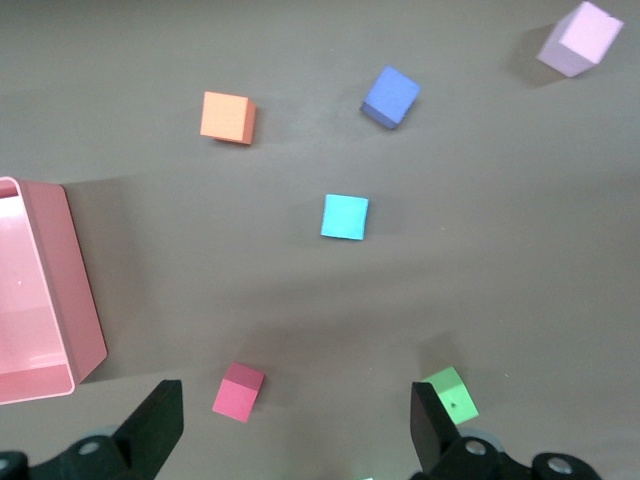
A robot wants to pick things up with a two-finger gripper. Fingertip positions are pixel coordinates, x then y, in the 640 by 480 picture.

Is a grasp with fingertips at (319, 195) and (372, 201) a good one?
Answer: Yes

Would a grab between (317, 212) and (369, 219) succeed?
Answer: Yes

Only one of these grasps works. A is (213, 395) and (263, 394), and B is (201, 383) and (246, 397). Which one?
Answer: A

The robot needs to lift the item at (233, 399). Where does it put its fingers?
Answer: [[217, 382], [261, 398]]

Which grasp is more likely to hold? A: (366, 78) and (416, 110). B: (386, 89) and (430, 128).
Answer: A

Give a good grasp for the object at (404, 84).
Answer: [[366, 83], [410, 115]]

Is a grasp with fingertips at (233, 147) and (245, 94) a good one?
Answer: Yes

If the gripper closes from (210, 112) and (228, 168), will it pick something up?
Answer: No

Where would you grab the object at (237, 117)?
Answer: [[220, 91], [238, 148]]

